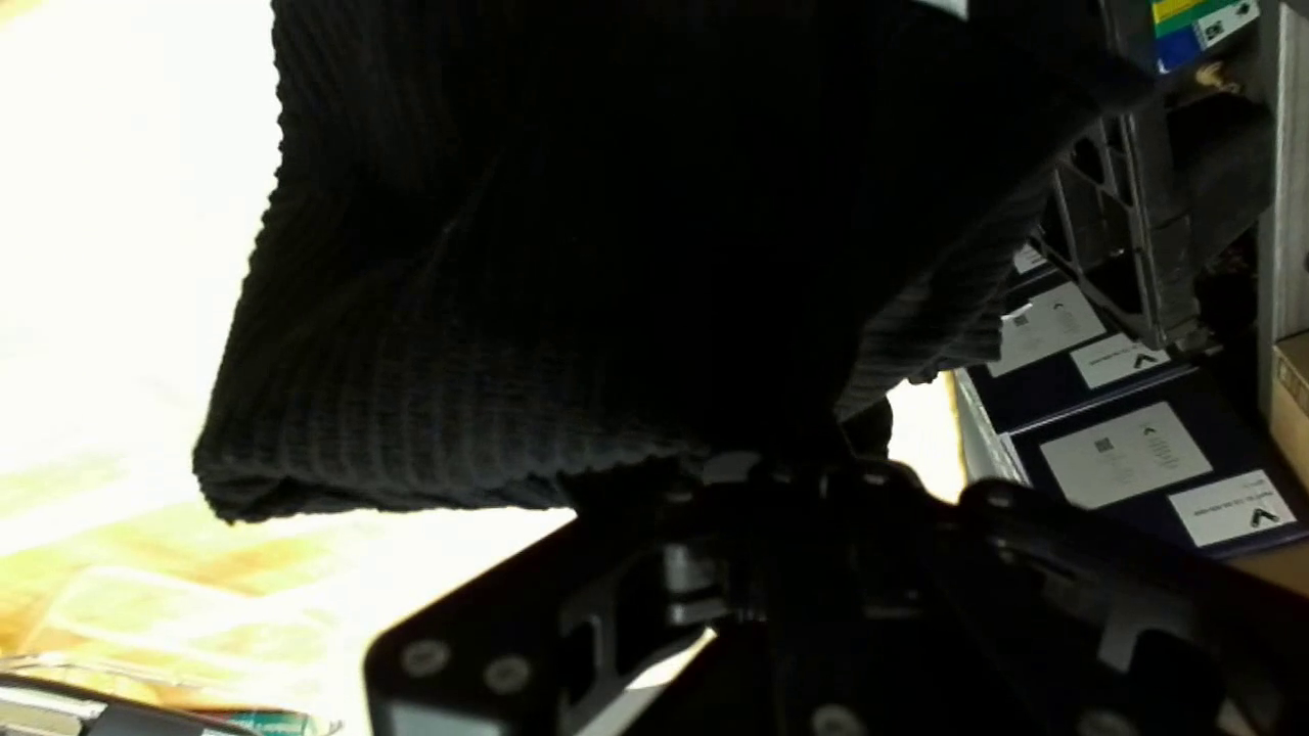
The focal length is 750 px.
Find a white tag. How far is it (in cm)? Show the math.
Pixel: (1133, 453)
Edges: (1113, 419), (1137, 494)
Apparent span = √((1137 − 1113)² + (494 − 419)²) = 79 px
Real span ≈ 9.4 cm
Distance from the camera = focal length × real span / apparent span = 750 × 9.4 / 79 = 89.2 cm
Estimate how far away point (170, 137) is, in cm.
23.1
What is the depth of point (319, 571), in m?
0.448
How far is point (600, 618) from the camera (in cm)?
10.1
